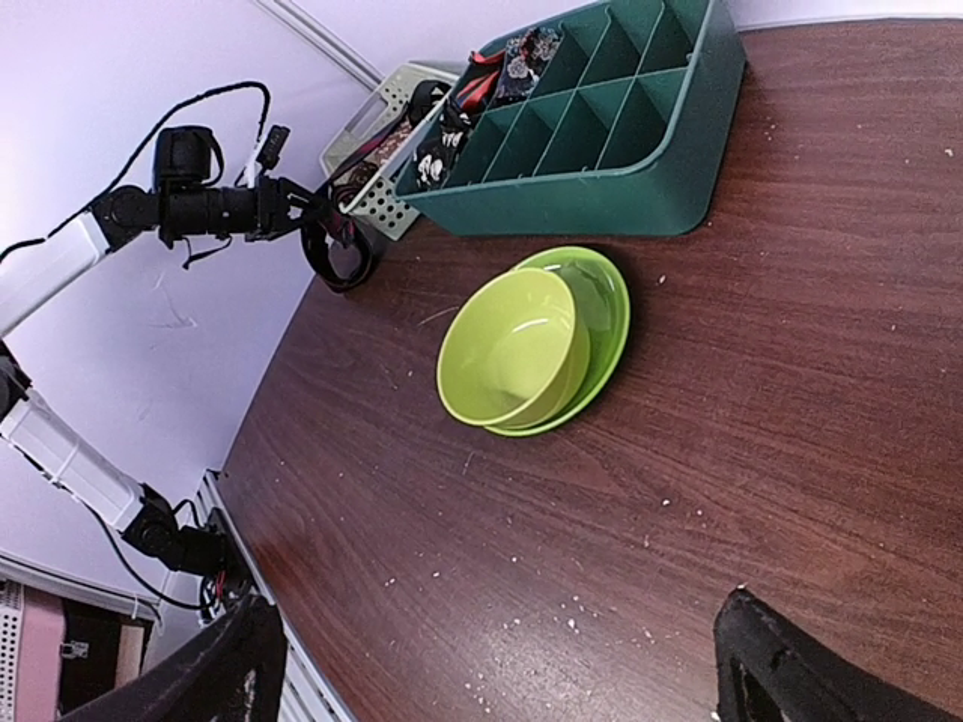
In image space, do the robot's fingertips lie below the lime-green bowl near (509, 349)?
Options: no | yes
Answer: yes
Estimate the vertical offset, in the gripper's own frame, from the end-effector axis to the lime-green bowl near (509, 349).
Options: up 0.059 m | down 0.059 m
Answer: down 0.059 m
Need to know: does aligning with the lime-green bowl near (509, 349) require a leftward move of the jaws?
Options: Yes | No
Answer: No
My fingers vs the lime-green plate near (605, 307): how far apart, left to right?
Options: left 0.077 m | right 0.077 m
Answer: right 0.077 m
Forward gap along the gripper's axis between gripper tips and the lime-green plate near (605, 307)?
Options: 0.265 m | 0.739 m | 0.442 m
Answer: 0.265 m
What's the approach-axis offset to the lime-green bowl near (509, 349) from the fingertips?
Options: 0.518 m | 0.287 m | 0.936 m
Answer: 0.287 m
